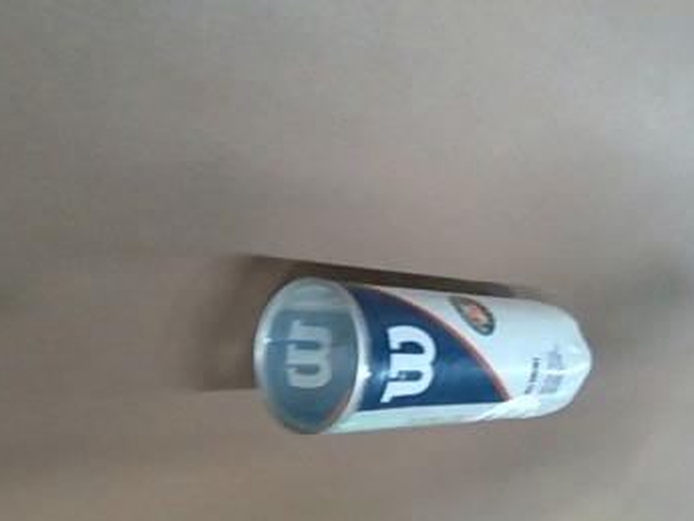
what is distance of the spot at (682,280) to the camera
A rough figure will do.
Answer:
67 cm
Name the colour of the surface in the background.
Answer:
Greyish brown
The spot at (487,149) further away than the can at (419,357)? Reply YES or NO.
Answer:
YES
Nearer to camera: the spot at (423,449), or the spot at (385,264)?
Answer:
the spot at (385,264)
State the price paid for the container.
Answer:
Can't tell from the photo
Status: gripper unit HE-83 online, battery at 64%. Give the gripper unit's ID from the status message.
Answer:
HE-83
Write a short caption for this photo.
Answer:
Cylindrical container lying on its side
